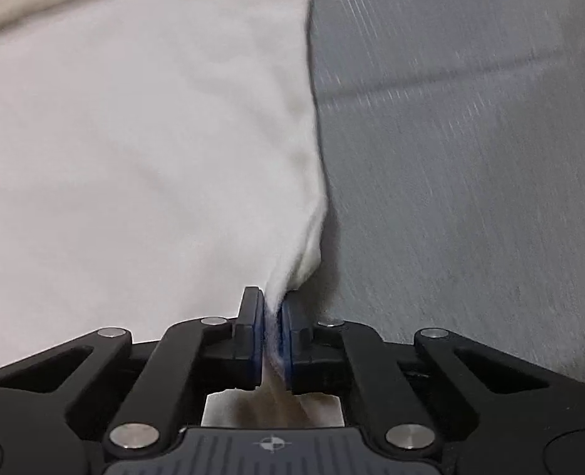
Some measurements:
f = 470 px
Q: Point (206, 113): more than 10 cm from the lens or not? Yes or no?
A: yes
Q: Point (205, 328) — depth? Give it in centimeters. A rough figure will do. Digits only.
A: 10
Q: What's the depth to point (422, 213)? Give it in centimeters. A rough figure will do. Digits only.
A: 20
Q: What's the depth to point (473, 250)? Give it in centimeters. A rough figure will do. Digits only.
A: 19
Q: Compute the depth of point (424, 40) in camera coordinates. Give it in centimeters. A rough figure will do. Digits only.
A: 23
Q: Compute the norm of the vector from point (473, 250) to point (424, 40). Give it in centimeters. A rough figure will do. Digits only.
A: 12
